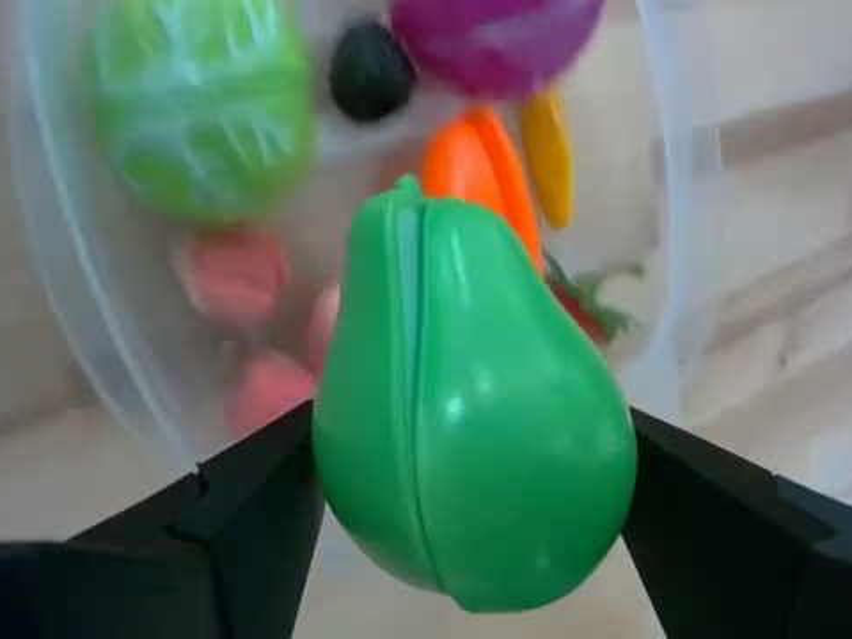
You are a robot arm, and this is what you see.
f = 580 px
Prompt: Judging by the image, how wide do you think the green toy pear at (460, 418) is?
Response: 45 mm

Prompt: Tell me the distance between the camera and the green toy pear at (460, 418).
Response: 75 mm

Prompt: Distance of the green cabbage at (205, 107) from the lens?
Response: 113 mm

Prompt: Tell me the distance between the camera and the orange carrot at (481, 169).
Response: 162 mm

